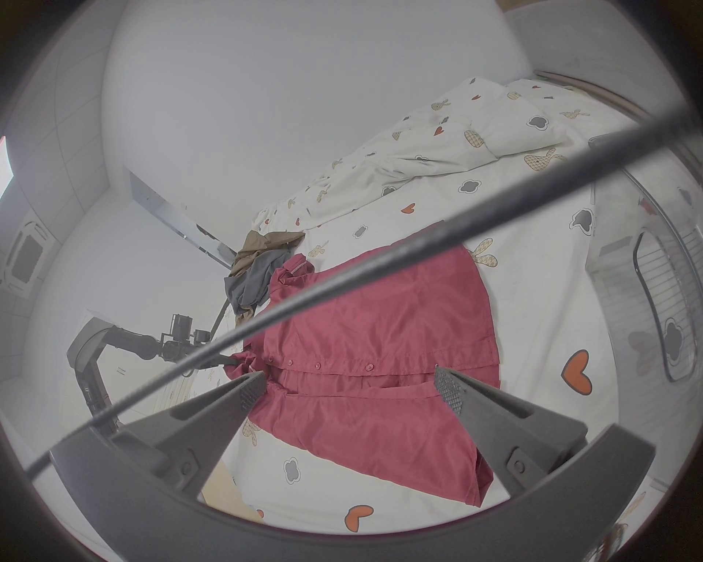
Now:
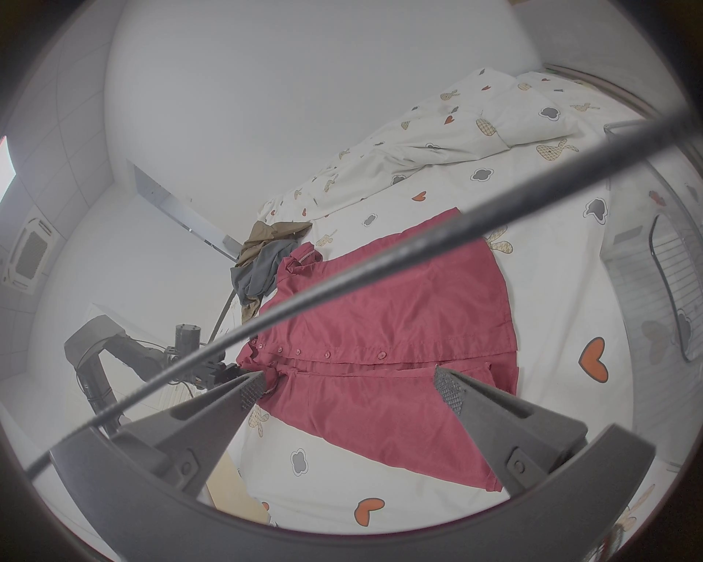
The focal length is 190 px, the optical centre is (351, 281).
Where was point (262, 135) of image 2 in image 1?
[256, 145]
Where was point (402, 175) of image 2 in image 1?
[392, 186]
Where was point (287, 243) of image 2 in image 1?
[281, 253]
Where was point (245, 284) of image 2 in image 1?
[238, 293]
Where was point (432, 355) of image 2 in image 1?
[417, 367]
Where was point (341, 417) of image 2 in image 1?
[330, 427]
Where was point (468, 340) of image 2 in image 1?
[452, 353]
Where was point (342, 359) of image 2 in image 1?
[331, 370]
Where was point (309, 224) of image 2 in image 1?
[302, 234]
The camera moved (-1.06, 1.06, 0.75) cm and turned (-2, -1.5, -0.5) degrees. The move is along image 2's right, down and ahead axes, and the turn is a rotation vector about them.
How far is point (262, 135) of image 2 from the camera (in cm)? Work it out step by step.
In image 1: (256, 145)
Lens distortion: too large to triangulate
Depth ~ 93.4 cm
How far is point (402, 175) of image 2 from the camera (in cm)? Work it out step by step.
In image 1: (392, 186)
Lens distortion: too large to triangulate
Depth ~ 47.6 cm
